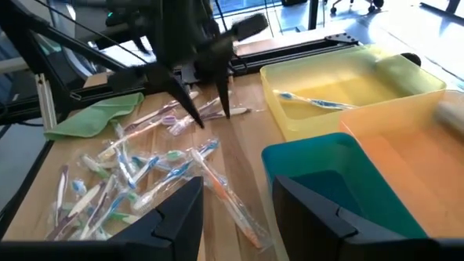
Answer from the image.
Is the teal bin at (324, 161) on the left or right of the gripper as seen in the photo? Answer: right
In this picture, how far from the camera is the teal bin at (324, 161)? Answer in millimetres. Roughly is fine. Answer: 371
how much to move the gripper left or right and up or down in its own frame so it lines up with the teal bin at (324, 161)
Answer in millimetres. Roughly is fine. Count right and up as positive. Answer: 143, -103
